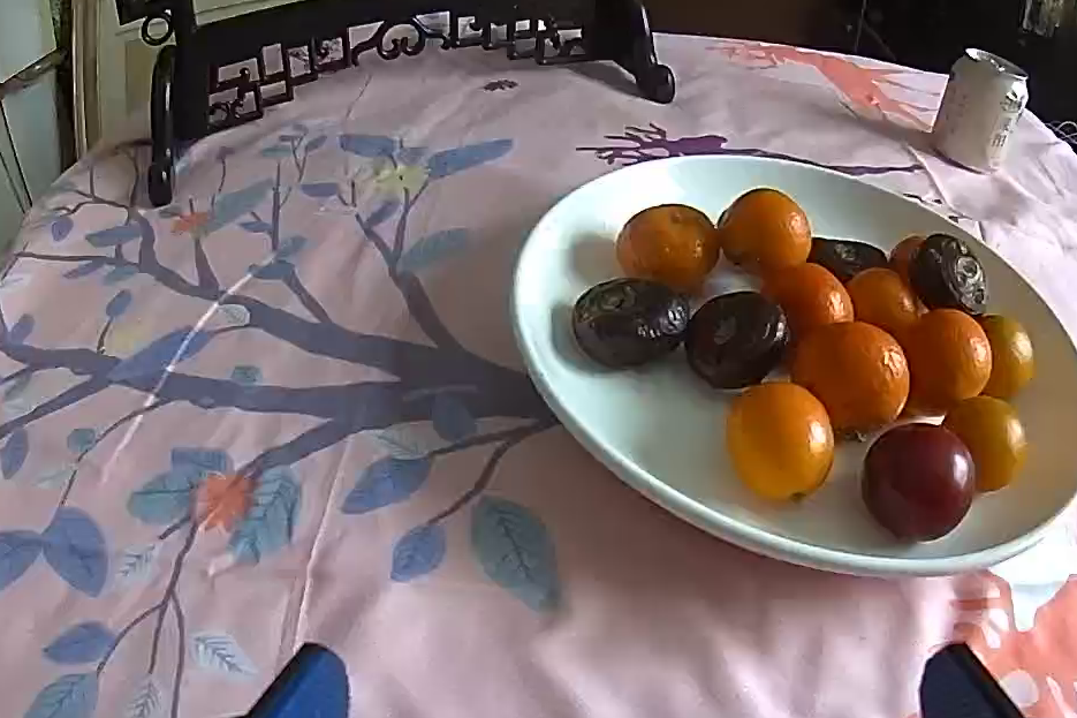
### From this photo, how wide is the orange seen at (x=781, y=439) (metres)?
0.035 metres

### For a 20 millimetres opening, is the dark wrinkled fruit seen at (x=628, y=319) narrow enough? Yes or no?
No

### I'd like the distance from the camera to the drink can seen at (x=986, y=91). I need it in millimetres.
436 millimetres

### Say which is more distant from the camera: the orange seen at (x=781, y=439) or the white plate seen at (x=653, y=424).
The white plate

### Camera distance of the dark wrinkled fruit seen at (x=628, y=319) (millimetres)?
266 millimetres

